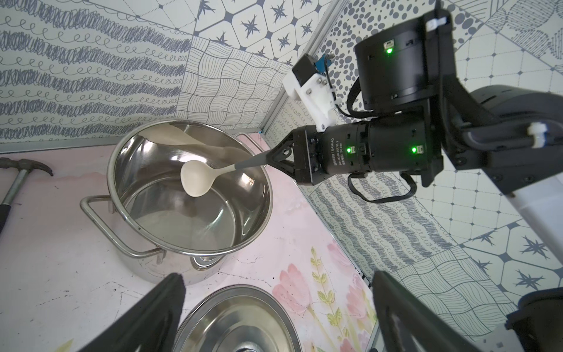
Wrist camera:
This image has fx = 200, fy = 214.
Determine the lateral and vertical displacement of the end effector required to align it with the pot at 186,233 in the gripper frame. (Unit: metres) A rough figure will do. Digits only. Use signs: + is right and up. (-0.20, -0.22)
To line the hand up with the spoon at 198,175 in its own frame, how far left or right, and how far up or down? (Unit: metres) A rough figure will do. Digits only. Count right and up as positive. (-0.18, -0.12)
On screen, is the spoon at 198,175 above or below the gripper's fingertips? above
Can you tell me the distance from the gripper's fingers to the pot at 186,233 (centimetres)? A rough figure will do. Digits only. 40
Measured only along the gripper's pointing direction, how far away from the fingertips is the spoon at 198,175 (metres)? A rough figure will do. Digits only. 0.33
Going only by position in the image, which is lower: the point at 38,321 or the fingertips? the point at 38,321
